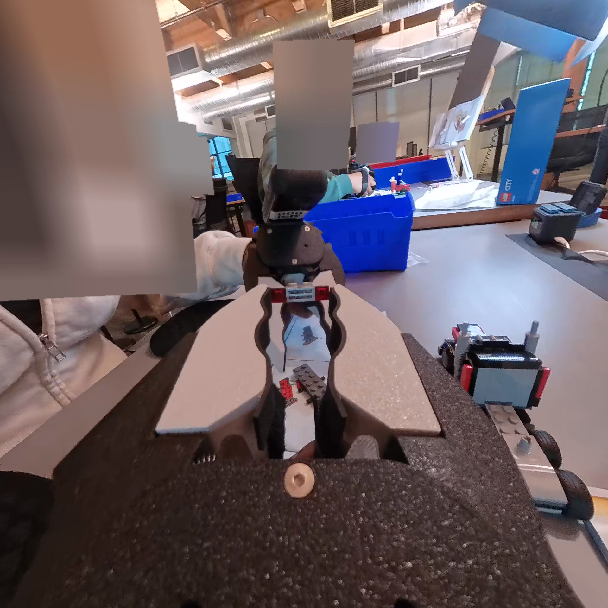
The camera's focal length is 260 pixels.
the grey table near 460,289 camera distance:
14.1 in.
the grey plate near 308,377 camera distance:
9.4 in.
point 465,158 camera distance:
40.3 in.
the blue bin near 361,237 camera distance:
16.9 in.
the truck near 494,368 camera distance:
6.4 in.
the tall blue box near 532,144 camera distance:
21.2 in.
